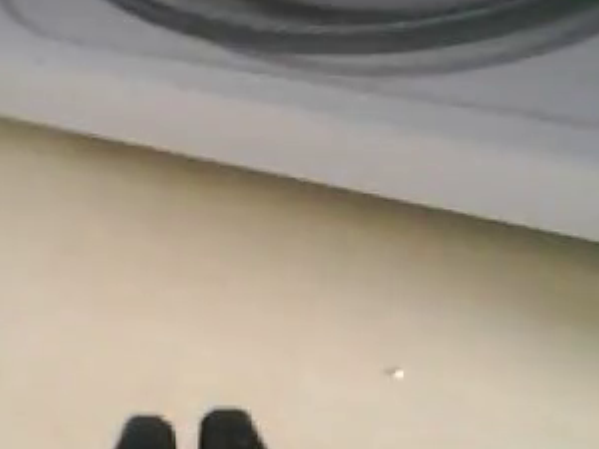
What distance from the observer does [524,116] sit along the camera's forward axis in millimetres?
271

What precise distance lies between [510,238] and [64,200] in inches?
5.71

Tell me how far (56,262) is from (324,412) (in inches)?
4.00

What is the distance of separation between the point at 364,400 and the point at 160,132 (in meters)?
0.105

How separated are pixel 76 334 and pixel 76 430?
3.2 centimetres

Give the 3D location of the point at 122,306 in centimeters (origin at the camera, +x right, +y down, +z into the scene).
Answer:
(-5.5, 2.6, 30.2)

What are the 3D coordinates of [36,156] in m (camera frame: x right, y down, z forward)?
(-0.093, -0.024, 0.343)

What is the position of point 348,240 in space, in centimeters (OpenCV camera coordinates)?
(1.5, 0.5, 31.0)

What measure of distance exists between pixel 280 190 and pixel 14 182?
0.094m

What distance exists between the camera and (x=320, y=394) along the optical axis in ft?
0.915

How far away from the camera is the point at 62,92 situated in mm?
311

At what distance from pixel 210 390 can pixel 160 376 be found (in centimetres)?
1.6

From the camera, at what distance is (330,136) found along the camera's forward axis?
28.3 cm

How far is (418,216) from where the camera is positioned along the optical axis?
314 mm

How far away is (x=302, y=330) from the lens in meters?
0.292

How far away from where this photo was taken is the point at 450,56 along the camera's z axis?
287 millimetres

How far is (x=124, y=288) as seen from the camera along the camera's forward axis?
0.306 metres

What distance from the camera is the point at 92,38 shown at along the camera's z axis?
0.310 meters
